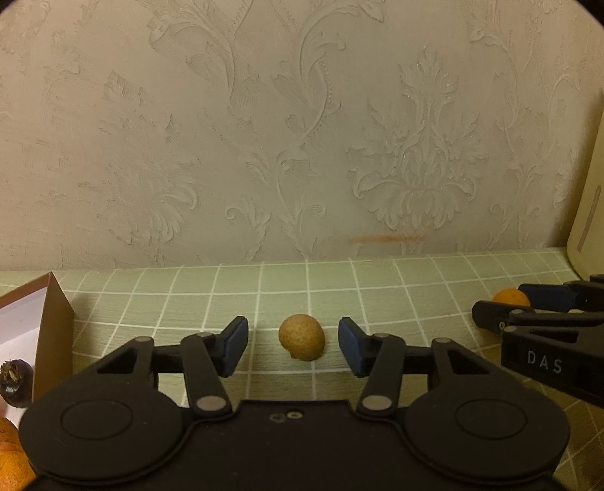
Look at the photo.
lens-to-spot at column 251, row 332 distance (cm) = 17.8
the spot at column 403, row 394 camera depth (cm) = 13.0
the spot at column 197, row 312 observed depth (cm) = 19.4
